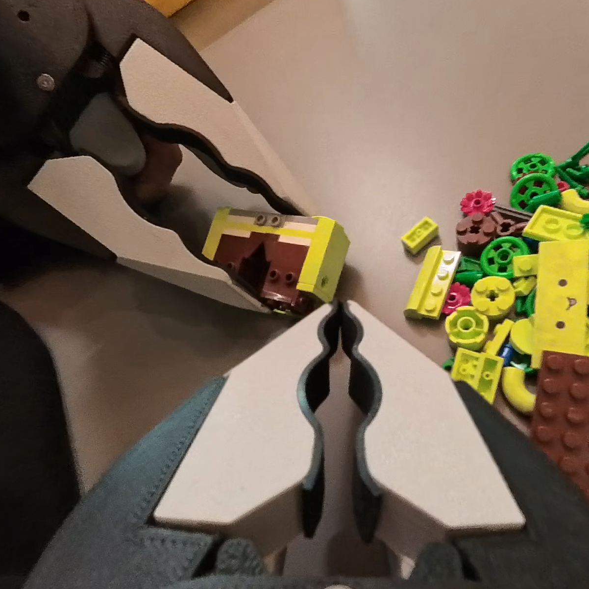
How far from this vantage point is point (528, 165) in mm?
176

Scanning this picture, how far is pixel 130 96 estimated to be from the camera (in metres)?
0.173

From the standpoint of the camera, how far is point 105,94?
0.190m

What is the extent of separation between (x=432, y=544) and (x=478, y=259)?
0.139 meters

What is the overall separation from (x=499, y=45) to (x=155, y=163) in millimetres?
201

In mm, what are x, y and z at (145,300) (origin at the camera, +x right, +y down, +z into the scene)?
(-83, 6, 240)

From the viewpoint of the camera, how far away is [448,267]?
164 millimetres

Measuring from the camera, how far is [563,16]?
8.60 inches

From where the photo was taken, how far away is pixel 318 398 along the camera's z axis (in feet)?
0.346

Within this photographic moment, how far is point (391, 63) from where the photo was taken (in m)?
0.257

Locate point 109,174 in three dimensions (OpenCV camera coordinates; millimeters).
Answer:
(-70, -45, 171)

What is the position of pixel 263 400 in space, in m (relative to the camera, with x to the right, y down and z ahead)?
(-0.006, 0.024, 0.088)

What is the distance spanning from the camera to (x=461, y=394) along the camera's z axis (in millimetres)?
84

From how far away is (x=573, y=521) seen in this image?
0.055 meters

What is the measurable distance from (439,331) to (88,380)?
18.8 cm

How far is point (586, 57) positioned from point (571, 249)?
13.2cm
